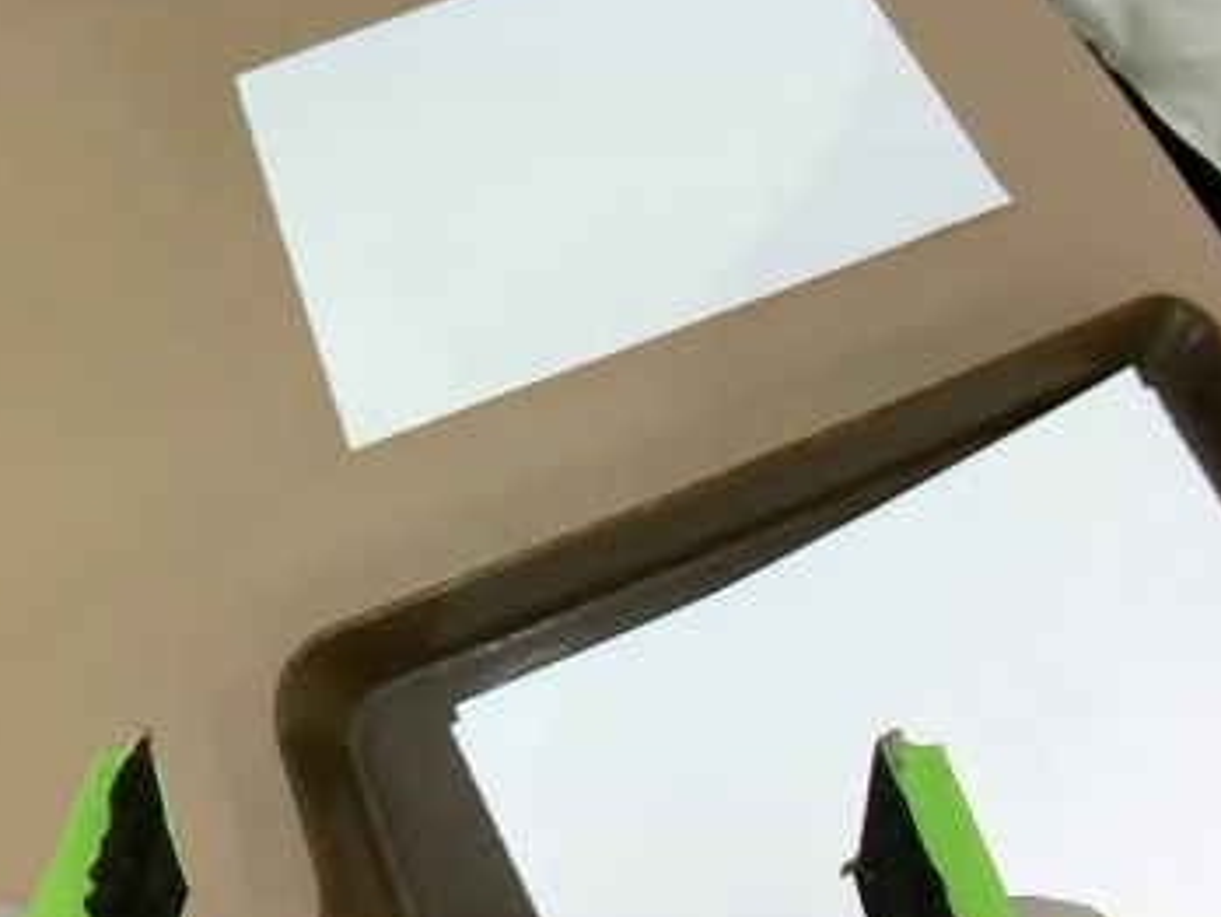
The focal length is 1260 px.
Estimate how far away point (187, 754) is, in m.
0.454
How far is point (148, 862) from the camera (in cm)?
13.1
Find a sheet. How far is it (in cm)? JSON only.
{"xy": [530, 176], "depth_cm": 54.3}
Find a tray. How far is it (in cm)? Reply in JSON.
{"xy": [414, 862], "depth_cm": 42.1}
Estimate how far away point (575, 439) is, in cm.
48.9
